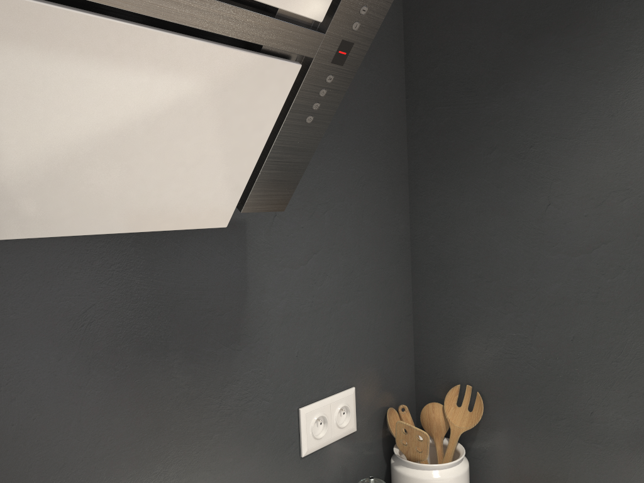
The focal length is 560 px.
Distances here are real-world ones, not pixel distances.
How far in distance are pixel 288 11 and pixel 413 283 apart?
74cm

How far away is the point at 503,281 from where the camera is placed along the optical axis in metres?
1.06

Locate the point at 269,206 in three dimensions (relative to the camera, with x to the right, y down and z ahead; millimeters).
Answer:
(-73, -49, 776)

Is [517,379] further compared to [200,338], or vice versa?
[517,379]

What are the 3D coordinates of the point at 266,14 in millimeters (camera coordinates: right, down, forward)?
(-56, -232, 569)

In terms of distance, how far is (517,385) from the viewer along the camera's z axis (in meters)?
1.05

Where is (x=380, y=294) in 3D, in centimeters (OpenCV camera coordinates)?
(12, 11, 112)

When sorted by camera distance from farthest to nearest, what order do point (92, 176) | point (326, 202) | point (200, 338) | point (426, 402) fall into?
point (426, 402), point (326, 202), point (200, 338), point (92, 176)

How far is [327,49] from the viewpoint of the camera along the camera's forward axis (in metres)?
0.64

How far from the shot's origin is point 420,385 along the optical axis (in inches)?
47.3

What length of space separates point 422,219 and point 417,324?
226mm

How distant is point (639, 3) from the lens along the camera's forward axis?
34.5 inches

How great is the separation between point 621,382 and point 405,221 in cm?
49

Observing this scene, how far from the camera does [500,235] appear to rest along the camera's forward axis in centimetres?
105

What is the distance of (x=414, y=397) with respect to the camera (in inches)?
47.6

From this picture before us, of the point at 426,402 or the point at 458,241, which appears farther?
the point at 426,402

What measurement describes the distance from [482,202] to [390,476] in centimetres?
59

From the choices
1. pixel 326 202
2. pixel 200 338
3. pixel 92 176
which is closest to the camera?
pixel 92 176

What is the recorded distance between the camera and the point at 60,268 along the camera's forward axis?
0.66 m

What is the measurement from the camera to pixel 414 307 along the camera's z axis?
47.2 inches

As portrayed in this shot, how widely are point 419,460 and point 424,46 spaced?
32.1 inches

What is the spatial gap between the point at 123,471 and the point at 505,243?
75 cm

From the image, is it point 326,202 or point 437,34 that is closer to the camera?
point 326,202
